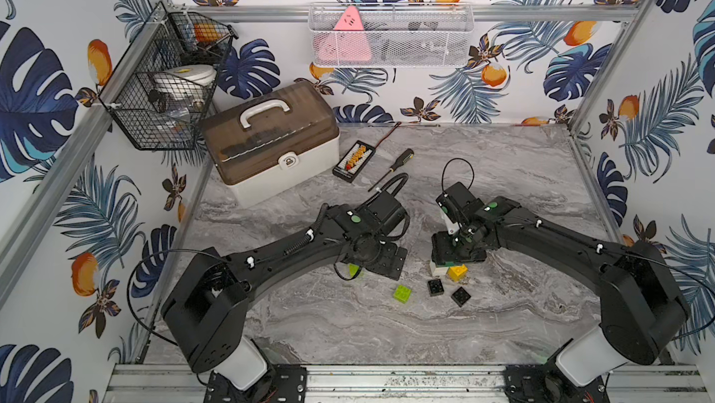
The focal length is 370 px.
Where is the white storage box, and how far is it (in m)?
(273, 143), 0.904 m
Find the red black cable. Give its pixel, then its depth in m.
(397, 125), 1.236 m
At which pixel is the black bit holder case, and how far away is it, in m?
(353, 161), 1.113 m
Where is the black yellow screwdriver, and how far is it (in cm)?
(409, 154), 112.5 cm
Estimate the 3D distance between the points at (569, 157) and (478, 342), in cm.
64.8
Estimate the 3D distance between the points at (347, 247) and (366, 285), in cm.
36.3
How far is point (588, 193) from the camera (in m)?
1.10
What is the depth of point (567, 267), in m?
0.53
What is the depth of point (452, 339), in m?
0.82
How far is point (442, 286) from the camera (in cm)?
87.8
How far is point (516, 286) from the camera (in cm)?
89.6
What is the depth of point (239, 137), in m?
0.92
